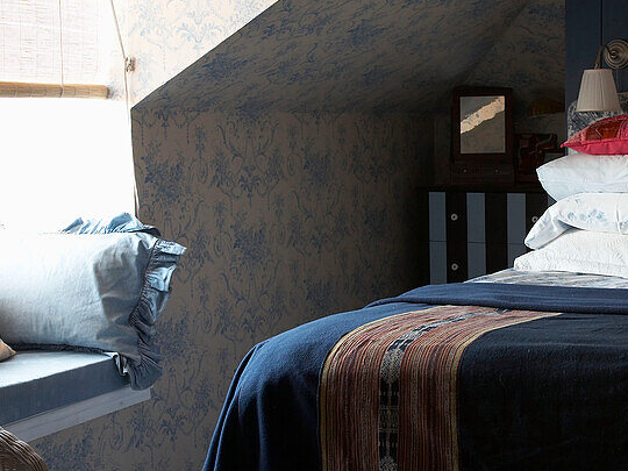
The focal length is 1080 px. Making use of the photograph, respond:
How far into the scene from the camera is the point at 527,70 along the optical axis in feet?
15.7

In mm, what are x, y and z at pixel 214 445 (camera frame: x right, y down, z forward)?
(-217, 465, 2421)

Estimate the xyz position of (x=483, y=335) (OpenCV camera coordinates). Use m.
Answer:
(0.36, 0.21, 2.28)

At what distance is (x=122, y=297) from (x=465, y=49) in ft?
6.74

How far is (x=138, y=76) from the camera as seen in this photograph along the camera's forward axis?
3.53m

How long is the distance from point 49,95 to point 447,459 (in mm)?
1864

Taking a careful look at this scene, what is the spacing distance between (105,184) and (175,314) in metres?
0.49

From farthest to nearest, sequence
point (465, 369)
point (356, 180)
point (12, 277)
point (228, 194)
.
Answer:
1. point (356, 180)
2. point (228, 194)
3. point (12, 277)
4. point (465, 369)

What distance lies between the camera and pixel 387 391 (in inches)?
88.1

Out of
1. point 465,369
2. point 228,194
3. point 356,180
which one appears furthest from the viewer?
point 356,180

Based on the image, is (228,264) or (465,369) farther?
(228,264)

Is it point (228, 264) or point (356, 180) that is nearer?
point (228, 264)

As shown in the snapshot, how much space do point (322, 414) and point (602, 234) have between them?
1496 millimetres

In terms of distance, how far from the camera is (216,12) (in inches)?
134

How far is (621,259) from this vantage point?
3.31m

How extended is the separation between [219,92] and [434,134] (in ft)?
5.81

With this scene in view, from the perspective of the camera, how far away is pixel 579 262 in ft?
11.1

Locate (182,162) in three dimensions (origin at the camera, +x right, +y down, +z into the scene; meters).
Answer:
(-0.44, -0.25, 3.71)

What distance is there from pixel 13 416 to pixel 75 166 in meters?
1.00

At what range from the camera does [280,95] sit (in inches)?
159

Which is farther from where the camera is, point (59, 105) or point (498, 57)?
point (498, 57)

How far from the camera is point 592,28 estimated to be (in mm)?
4067

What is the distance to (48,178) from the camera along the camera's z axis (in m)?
3.58
